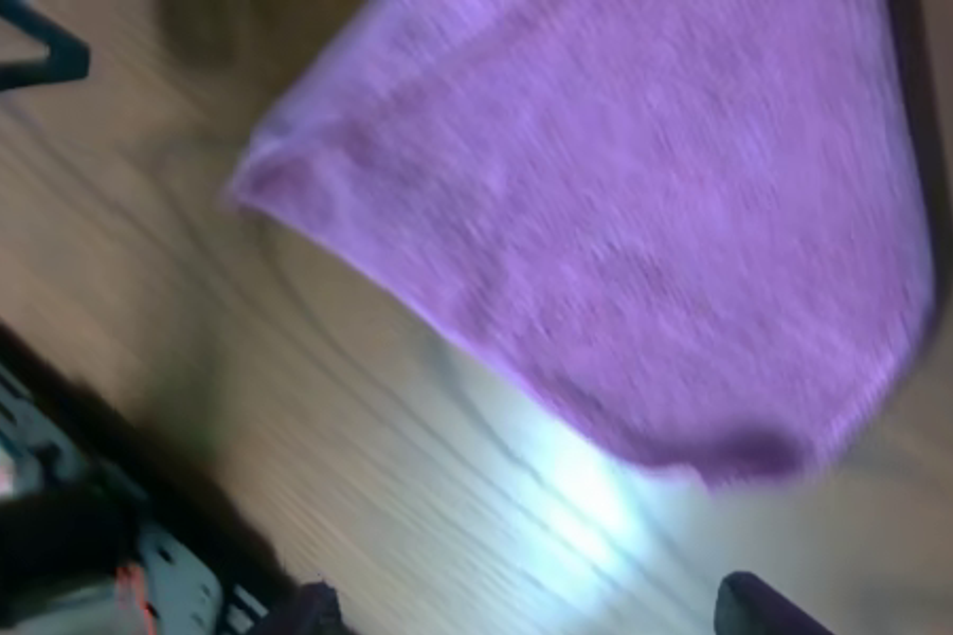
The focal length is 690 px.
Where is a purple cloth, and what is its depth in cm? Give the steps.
Location: (649, 233)
Opposite edges: (318, 242), (951, 242)
Apparent span = 951 − 318 = 633 px
Physical span ≈ 24.1 cm
Distance = focal length × physical span / apparent span = 690 × 24.1 / 633 = 26.3 cm
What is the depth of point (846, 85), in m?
0.204
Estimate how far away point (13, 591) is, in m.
0.333
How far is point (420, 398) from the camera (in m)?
0.300
